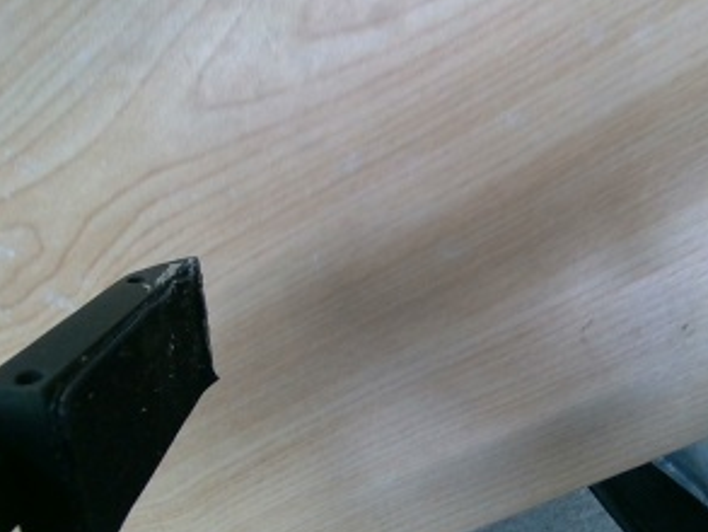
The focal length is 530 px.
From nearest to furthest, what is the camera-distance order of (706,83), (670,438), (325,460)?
(706,83), (670,438), (325,460)

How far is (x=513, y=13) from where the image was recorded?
0.100 m

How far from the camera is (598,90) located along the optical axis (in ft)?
0.329

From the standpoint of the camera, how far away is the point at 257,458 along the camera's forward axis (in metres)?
0.145

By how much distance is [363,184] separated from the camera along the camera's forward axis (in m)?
0.116

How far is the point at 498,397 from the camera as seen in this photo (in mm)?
125

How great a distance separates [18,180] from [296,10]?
79 millimetres

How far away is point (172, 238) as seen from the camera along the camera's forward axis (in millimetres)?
130

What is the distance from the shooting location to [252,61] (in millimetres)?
114

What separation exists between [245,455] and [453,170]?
9.4 cm

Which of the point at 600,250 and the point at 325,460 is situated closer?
the point at 600,250

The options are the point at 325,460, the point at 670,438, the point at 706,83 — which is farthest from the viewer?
the point at 325,460

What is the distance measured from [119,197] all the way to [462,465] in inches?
4.21

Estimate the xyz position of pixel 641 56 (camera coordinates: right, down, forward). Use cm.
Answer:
(5.6, -4.1, 9.7)

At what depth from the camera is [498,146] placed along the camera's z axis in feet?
0.354

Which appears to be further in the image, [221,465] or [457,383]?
[221,465]

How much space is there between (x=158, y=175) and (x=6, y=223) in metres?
0.044

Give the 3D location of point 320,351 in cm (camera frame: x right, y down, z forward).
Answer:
(-0.8, 2.1, 13.1)

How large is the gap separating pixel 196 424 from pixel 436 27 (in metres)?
0.115

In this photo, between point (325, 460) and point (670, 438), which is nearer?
point (670, 438)

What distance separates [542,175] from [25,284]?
130 mm

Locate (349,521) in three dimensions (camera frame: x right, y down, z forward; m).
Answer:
(-0.001, 0.071, 0.145)

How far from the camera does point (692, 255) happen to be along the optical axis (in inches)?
4.15
